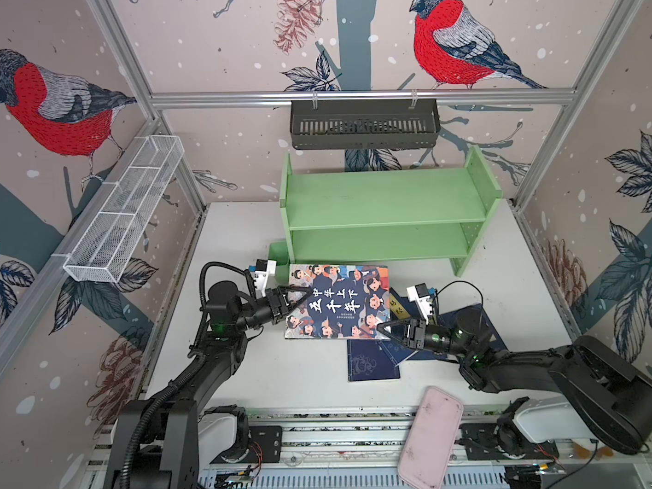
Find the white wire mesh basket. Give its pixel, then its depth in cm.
(102, 253), 70.7 cm
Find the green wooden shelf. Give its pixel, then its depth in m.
(391, 215), 0.818 m
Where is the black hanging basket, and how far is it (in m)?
(316, 125), 0.950 m
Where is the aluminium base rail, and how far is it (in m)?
(324, 449), 0.747 m
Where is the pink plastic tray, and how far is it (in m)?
(430, 447), 0.717 m
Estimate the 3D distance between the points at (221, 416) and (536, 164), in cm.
116.9
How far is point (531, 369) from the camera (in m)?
0.541
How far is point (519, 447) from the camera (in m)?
0.661
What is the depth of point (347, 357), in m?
0.870
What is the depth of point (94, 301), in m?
0.762
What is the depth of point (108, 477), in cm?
40.2
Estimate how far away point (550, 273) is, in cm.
108.8
